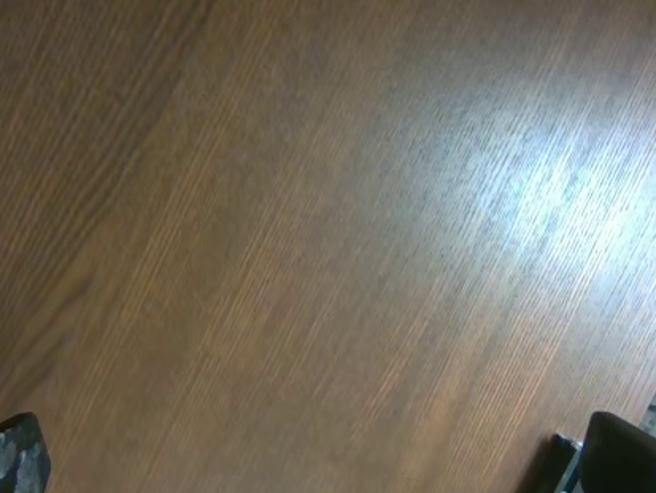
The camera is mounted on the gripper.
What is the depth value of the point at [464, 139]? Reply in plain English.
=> I'd say 0.309 meters.
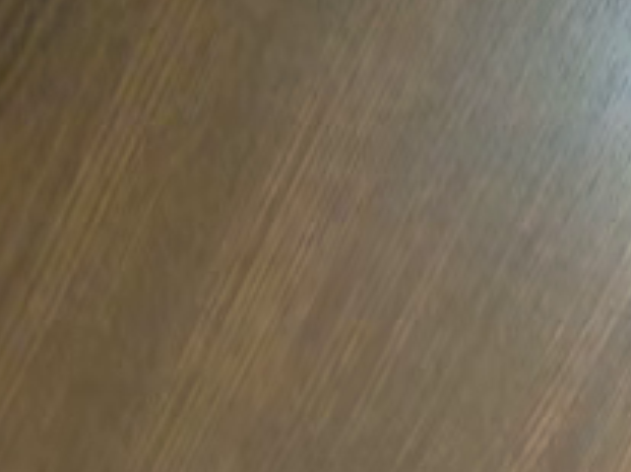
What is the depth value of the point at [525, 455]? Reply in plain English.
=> I'd say 0.322 meters.
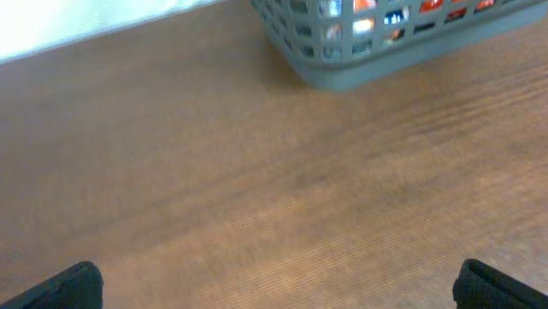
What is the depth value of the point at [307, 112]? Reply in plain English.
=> I'd say 0.345 meters.
